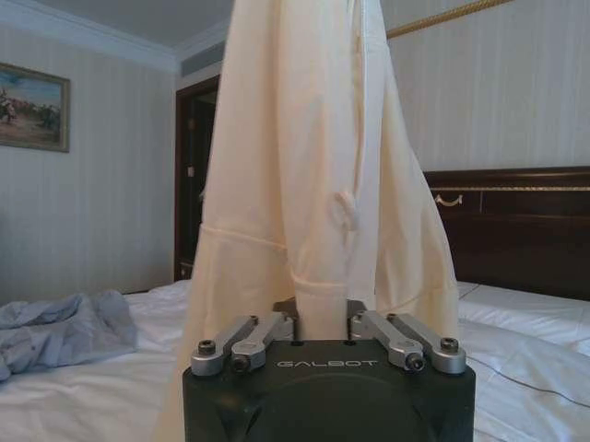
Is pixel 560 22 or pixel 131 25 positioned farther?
pixel 131 25

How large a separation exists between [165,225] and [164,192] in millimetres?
328

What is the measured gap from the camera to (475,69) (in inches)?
67.99

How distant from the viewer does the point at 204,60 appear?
3291 mm

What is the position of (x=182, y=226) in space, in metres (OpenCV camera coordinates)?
(-1.163, 0.004, 3.679)

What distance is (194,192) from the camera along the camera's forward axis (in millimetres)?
3687

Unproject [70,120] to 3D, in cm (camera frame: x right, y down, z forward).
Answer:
(-190.1, -88.8, 302.5)

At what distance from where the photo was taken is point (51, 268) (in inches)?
117.76

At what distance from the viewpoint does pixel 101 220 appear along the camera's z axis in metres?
3.26

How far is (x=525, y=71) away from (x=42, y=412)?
2.03 meters

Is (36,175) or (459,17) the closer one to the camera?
(459,17)

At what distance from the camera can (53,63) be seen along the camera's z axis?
291.3cm

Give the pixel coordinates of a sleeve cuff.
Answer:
(323, 299)

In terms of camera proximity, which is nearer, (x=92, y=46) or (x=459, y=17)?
(x=459, y=17)

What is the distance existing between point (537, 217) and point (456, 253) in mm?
378

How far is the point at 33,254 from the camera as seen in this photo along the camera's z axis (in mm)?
2901

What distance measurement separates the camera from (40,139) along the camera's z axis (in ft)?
9.44

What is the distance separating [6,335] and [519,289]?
6.009 ft
